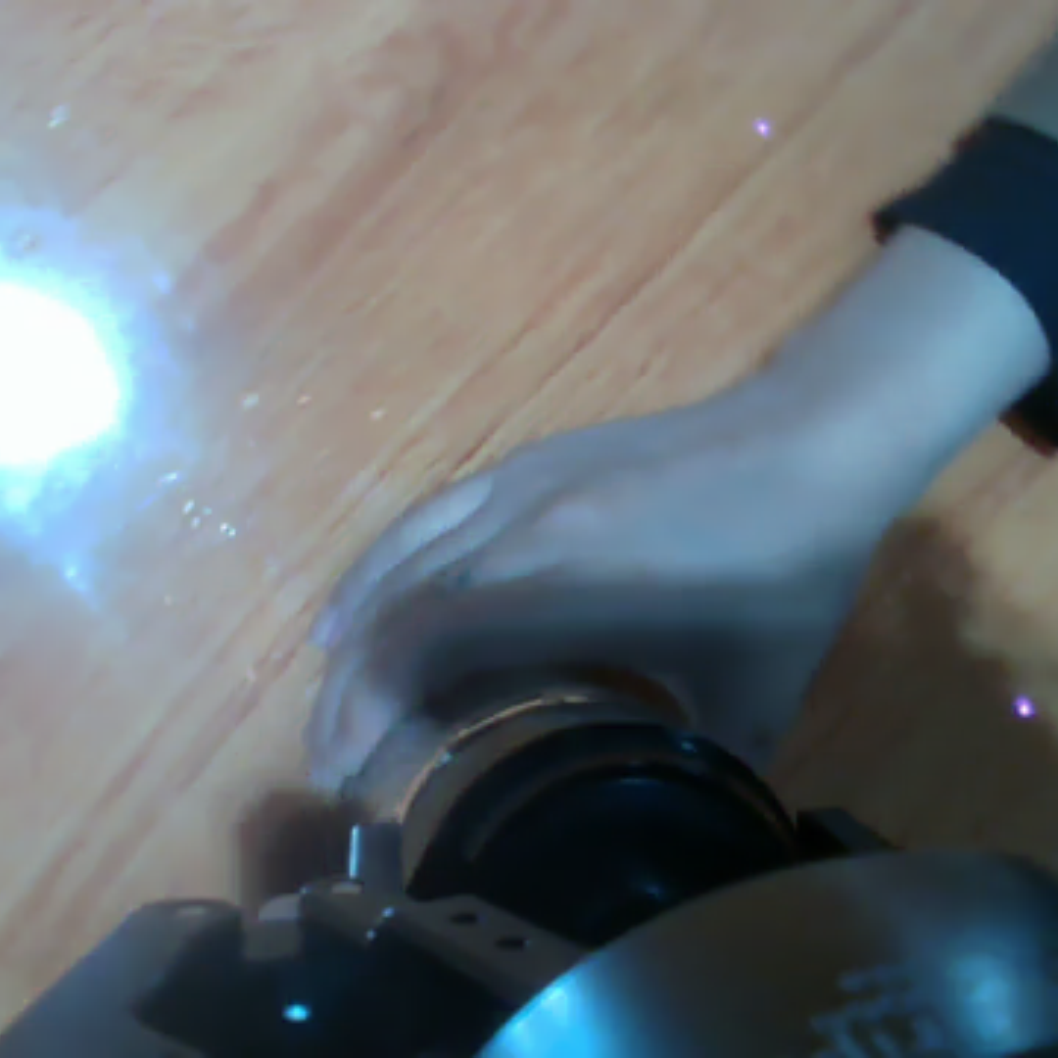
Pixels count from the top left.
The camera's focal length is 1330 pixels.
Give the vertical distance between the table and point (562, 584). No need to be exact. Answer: 5 cm
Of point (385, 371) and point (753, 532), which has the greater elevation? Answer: point (753, 532)
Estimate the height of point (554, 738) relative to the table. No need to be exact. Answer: 11 cm
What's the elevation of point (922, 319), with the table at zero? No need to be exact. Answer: 4 cm
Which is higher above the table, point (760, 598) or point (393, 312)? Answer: point (760, 598)
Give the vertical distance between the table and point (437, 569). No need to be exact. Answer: 3 cm
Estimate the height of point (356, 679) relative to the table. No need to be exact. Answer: 2 cm
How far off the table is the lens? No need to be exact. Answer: 30 cm
